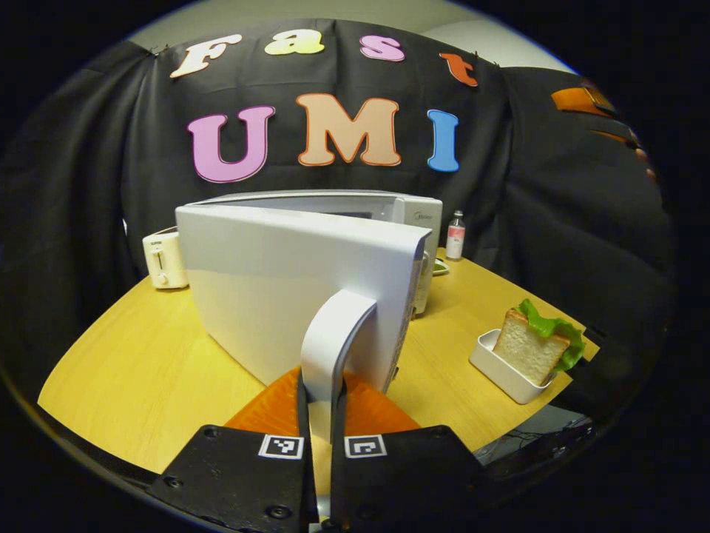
### Depth to pixel (384, 425), please. A rough figure will do. Tell me briefly.
Close to 81 millimetres.

### pixel (333, 377) vs pixel (447, 121), which is further away
Tell me briefly.
Pixel (447, 121).

### Depth of pixel (491, 379) from the viewer? A rough figure will do. Tell me briefly.
Approximately 266 millimetres.

### How far apart, point to point, are pixel (353, 254) and pixel (491, 379)? A rough figure will do. Tell me briefly.
About 319 millimetres, straight-line.

### Camera distance of pixel (278, 400)? A rough figure will do. Tell me briefly.
Looks like 97 millimetres.

### Kindly provide the distance between pixel (260, 360) and pixel (447, 121). A rough figure will do. Tell me briefly.
Straight line: 1017 millimetres.

### Taking depth into account, what's the distance between pixel (384, 425) and pixel (278, 400)? A rough figure will do. Answer in a sentence.
I'd say 54 millimetres.

